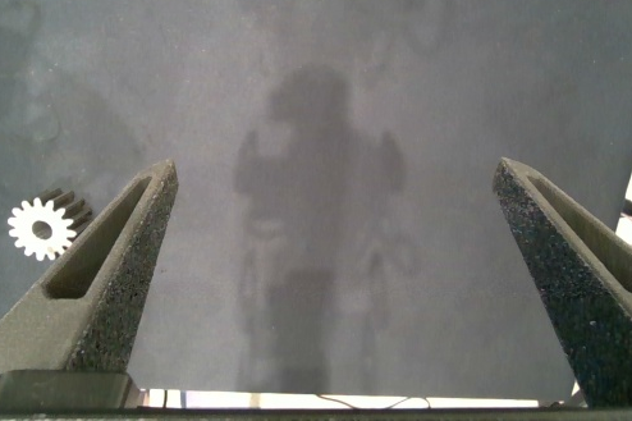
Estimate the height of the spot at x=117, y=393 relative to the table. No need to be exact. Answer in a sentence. Its height is 27 centimetres.
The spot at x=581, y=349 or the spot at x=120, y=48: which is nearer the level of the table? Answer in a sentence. The spot at x=120, y=48 is lower.
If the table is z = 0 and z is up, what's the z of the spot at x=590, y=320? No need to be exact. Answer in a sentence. Its height is 25 centimetres.
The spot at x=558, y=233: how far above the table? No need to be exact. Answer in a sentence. It's 24 centimetres up.
